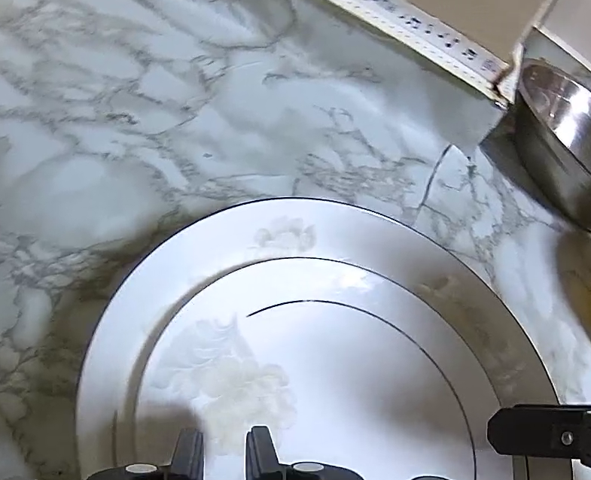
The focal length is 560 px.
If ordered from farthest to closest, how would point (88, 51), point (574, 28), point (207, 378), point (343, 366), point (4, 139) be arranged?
point (574, 28), point (88, 51), point (4, 139), point (343, 366), point (207, 378)

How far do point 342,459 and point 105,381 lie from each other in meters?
0.093

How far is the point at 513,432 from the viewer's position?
8.22 inches

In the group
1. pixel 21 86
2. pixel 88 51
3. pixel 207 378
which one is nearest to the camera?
pixel 207 378

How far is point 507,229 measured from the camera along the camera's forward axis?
0.360m

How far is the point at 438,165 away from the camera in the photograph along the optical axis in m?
0.369

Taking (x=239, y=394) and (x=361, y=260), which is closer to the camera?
(x=239, y=394)

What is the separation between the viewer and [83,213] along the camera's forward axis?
9.42 inches

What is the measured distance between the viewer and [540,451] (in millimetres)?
196

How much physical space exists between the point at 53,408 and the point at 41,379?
0.040 feet

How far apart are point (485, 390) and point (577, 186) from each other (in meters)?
0.204

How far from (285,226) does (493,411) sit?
0.121 meters

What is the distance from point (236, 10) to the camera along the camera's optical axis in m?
0.387

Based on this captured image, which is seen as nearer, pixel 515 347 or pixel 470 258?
pixel 515 347

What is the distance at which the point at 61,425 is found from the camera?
179mm

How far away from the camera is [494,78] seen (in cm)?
35.6

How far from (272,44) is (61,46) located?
0.148 meters

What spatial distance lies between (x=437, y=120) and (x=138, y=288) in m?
0.264

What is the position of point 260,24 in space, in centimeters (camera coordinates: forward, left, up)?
(38.7, 2.2, 15.7)

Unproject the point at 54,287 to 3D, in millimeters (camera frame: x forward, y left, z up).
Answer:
(211, 96, -18)

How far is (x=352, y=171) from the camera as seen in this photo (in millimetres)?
330

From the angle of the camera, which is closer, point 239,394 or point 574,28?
point 239,394

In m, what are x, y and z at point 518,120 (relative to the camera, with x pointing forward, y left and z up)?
(0.399, -0.170, 0.093)
